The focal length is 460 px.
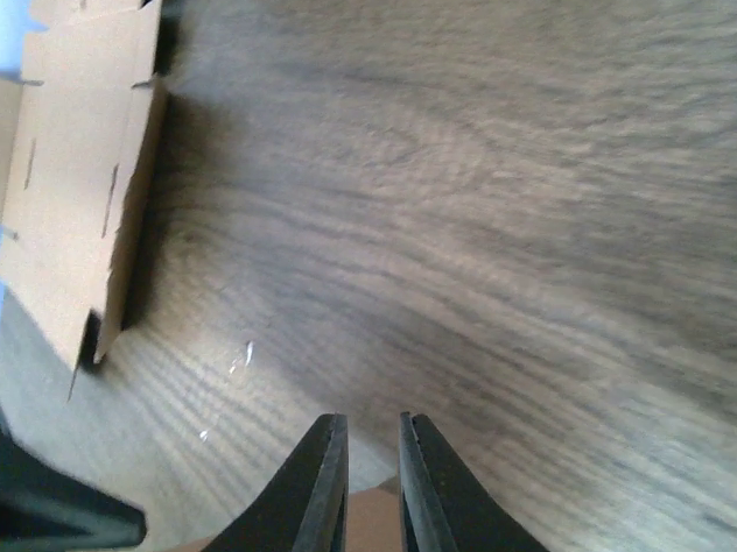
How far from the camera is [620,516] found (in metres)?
0.122

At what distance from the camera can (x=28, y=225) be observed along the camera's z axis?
0.511 metres

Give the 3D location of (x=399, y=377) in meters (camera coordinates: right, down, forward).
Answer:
(0.012, 0.039, 0.172)

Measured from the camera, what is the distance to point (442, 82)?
169mm

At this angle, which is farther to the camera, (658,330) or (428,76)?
(428,76)

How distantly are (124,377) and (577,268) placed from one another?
0.318 meters

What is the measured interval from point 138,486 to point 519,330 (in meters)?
0.287

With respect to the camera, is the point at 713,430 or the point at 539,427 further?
the point at 539,427

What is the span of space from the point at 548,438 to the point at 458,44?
138 millimetres

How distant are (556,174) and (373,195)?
0.239ft

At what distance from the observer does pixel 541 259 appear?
0.463ft

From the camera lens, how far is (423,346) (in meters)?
0.166

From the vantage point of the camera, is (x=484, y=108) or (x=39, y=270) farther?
(x=39, y=270)

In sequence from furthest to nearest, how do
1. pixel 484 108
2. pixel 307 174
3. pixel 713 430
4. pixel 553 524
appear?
pixel 307 174 > pixel 484 108 > pixel 553 524 > pixel 713 430

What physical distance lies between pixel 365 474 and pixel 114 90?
36.7cm

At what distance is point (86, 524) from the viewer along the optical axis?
0.138 meters

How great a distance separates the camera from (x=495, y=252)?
15.1 centimetres

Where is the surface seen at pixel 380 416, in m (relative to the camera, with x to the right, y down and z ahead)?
(0.005, 0.055, 0.177)

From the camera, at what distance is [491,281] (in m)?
0.151

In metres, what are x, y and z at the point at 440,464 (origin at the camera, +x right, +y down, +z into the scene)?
(0.011, 0.029, 0.070)

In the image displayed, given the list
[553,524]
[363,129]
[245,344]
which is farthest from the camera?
[245,344]

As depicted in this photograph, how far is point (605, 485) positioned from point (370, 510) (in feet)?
0.265

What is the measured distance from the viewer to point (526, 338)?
142 millimetres
